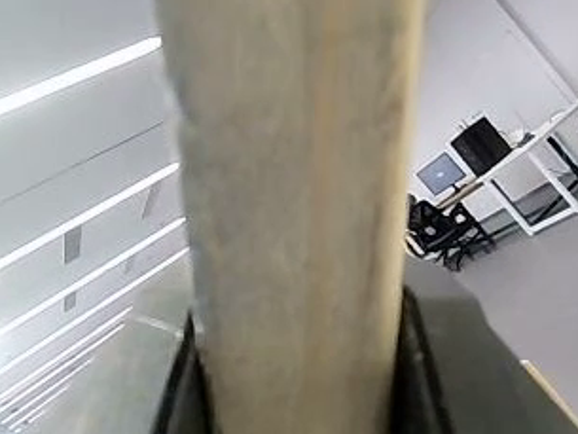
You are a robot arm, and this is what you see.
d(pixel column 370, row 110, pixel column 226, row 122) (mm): 14
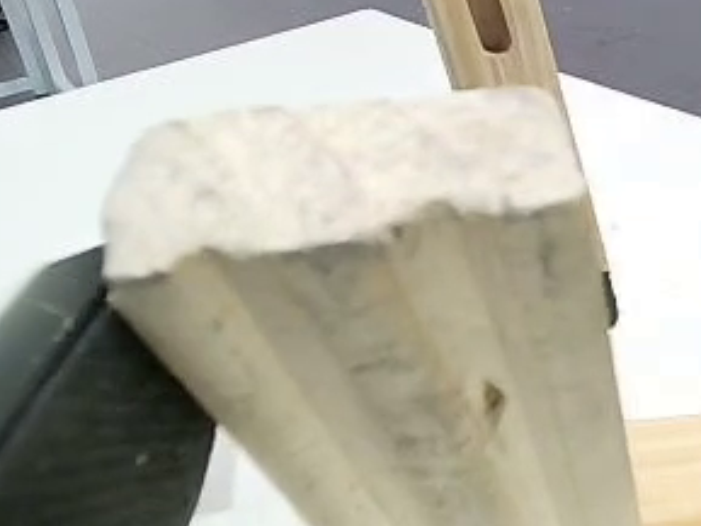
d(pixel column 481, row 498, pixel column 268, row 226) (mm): 44
